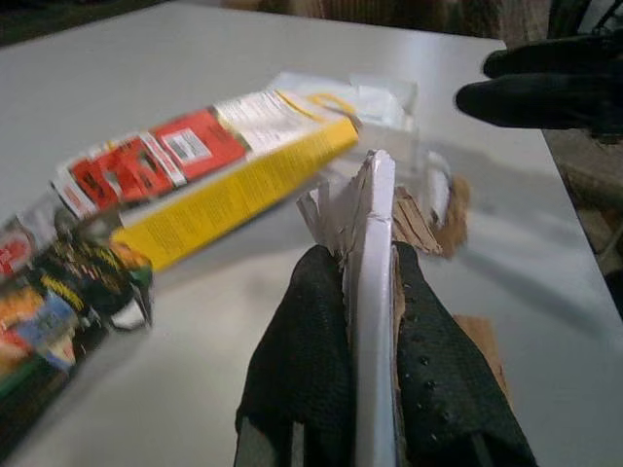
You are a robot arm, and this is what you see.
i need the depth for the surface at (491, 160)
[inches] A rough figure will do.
14 inches.
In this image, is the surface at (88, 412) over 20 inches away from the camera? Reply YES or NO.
NO.
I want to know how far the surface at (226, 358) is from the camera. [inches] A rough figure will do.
8 inches.
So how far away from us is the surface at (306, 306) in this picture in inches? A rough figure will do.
3 inches.
